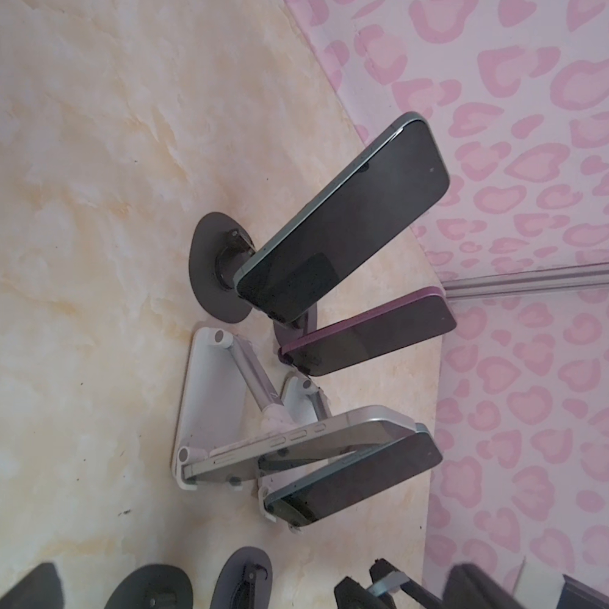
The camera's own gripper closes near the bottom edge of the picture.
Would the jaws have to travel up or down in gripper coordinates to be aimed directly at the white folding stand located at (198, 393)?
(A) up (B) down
B
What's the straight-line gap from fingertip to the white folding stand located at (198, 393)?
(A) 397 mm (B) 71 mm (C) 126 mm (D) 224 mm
D
